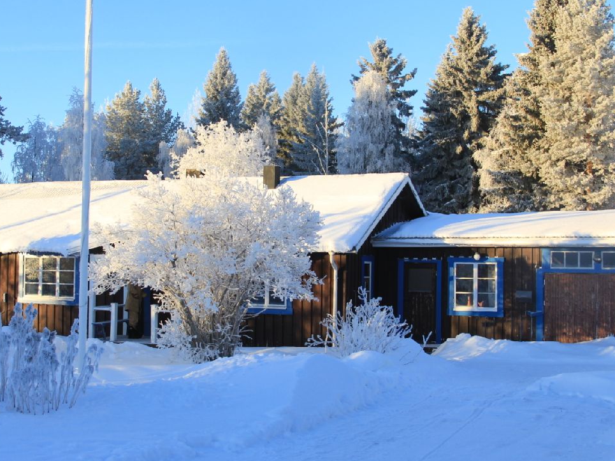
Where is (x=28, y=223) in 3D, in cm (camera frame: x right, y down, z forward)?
(-691, -17, 1818)

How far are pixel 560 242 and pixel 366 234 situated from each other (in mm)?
4215

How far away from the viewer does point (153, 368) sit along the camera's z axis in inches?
442

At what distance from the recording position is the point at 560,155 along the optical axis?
3053 centimetres

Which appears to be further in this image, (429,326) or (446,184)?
(446,184)

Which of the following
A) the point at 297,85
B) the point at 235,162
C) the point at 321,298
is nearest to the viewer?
the point at 321,298

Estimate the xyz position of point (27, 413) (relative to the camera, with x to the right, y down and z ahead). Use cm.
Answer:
(-273, 179, 712)

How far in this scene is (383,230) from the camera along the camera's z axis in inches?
739

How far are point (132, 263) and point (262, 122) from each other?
107ft

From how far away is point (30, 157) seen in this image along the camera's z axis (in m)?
47.0

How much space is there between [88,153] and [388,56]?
1148 inches

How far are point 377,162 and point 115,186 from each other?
16.6 m

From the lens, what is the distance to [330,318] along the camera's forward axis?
51.7 feet

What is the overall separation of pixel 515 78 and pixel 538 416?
26548 millimetres

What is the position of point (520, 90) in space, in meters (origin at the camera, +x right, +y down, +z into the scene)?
(9.43, -6.21, 33.18)

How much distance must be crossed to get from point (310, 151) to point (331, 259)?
92.4 feet

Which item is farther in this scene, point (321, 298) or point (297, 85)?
point (297, 85)

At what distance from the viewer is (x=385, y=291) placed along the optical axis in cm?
1841

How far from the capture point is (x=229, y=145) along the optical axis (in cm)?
3740

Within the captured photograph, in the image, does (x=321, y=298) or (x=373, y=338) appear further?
(x=321, y=298)

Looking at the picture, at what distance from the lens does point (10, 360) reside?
873cm

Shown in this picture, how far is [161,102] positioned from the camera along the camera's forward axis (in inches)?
1917

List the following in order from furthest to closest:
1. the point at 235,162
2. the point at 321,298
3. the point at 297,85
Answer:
the point at 297,85, the point at 235,162, the point at 321,298
